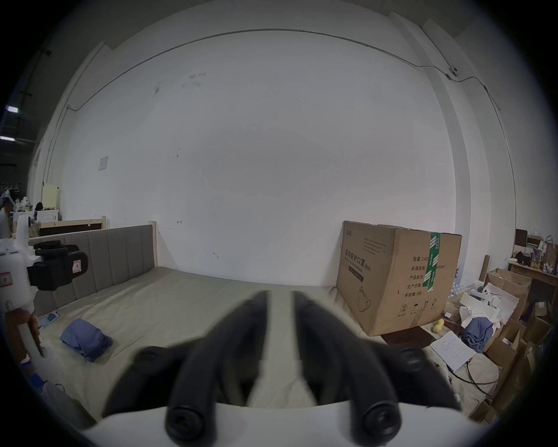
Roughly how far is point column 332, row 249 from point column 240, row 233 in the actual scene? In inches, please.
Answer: 26.8
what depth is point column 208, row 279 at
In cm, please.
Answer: 110.7
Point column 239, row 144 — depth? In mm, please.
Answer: 1130
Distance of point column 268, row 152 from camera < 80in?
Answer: Yes.
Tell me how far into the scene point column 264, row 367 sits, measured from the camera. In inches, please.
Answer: 16.4
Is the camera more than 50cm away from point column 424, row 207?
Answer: Yes.
